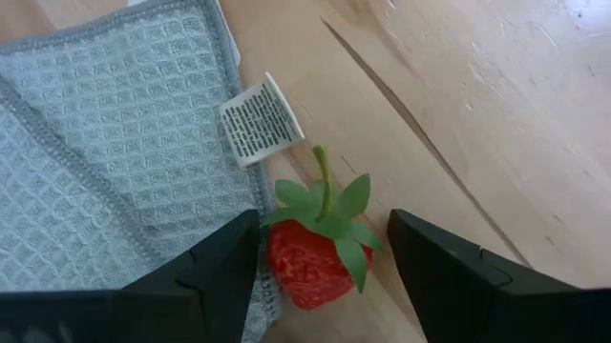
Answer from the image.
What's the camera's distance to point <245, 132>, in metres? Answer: 0.109 m
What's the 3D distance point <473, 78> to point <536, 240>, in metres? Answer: 0.060 m
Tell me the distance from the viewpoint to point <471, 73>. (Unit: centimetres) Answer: 11.3 cm
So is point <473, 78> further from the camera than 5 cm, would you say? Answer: yes
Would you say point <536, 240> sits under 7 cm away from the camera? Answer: no
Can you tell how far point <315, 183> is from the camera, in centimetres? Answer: 10.7 cm
